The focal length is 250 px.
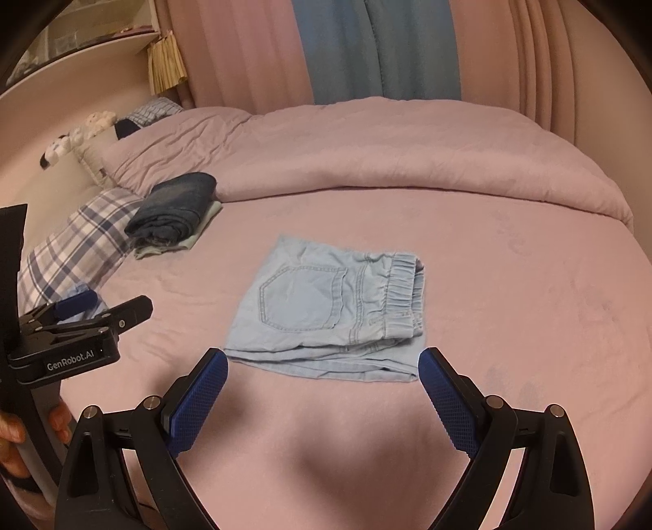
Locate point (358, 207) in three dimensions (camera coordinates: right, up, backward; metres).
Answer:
(0.067, 0.131, -0.460)

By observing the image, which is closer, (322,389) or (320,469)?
(320,469)

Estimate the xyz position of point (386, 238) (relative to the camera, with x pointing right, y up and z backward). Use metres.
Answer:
(0.097, 0.060, -0.380)

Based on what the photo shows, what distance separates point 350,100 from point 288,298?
3.412ft

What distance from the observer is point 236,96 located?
3.280 ft

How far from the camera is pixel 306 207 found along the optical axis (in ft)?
1.63

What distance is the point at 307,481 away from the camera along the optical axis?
0.542 ft

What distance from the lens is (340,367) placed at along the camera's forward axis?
0.24m

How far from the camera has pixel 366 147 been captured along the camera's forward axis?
1.576 feet

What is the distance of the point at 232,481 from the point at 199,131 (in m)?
1.07

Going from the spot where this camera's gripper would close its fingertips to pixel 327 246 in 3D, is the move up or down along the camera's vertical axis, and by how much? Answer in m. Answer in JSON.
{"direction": "up", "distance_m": 0.079}

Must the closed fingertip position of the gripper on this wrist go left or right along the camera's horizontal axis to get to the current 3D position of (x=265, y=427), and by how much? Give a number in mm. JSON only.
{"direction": "left", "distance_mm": 57}

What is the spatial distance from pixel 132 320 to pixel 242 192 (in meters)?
0.50

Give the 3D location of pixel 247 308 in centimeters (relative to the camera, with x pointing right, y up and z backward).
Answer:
(-9.8, -4.0, -31.3)

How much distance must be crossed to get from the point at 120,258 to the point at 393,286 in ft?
2.29

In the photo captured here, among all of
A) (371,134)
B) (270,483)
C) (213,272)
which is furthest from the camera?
(371,134)

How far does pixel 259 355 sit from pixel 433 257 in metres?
0.26

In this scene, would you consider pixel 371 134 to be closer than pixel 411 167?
No

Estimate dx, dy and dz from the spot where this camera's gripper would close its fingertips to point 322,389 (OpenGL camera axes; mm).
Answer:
(-2, -73, -98)

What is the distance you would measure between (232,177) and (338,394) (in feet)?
1.83

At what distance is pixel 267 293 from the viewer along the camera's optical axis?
1.053ft

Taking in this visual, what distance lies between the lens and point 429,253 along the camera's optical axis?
1.110ft

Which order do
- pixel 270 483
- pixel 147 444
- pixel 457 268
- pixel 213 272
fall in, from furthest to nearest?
pixel 213 272 > pixel 457 268 > pixel 270 483 > pixel 147 444

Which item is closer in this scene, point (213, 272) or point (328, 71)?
point (213, 272)

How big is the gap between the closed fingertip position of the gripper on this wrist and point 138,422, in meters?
0.10

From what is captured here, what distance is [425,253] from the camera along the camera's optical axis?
1.117 feet

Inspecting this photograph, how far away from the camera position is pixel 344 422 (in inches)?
7.91
